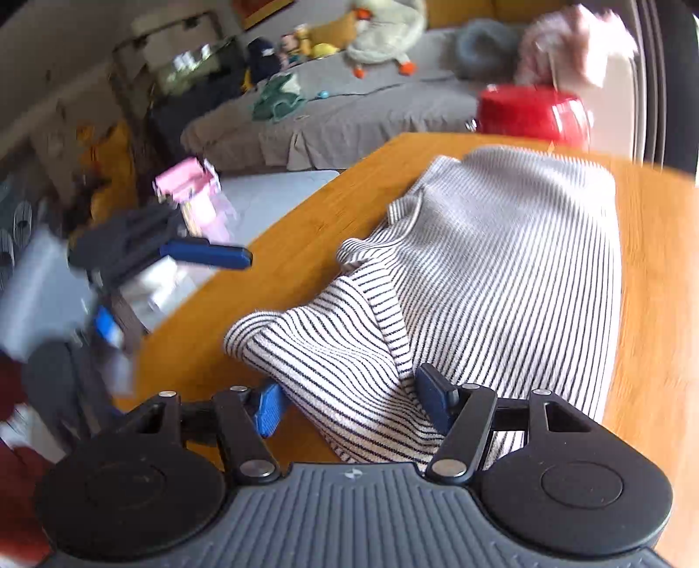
1. What's the z-distance of the spot at pixel (x=513, y=215) from the camera?
[1] 211 millimetres
[2] 131 millimetres
[3] 340 millimetres
[1] 211 millimetres
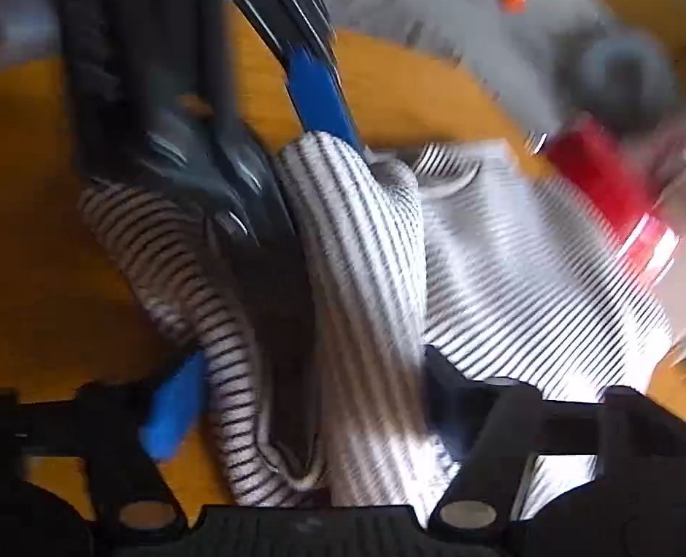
2. What's the z-distance of the spot at pixel (x=409, y=441) from the camera?
[1] 132 millimetres
[2] 288 millimetres
[3] 1364 millimetres
[4] 626 millimetres
[1] 132 millimetres
